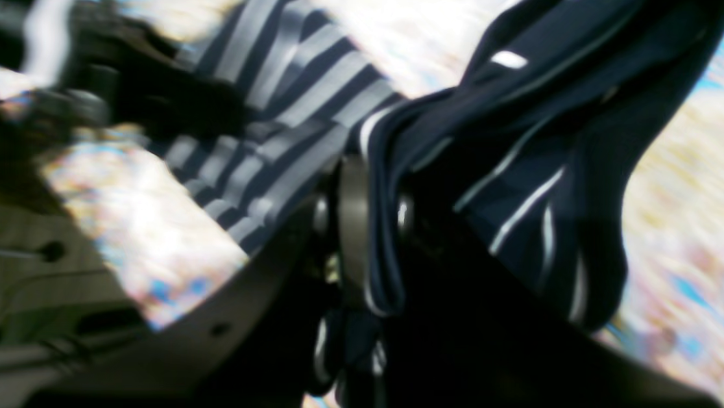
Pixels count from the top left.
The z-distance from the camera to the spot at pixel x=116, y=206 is 285 millimetres.
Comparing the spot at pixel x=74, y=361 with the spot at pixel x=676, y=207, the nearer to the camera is the spot at pixel x=676, y=207.
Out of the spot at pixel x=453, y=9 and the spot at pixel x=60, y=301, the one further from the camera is the spot at pixel x=60, y=301.
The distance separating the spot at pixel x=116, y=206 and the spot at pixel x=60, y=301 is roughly 1148 millimetres.
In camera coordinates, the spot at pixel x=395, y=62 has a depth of 264 millimetres.
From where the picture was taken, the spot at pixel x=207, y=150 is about 274 millimetres away.
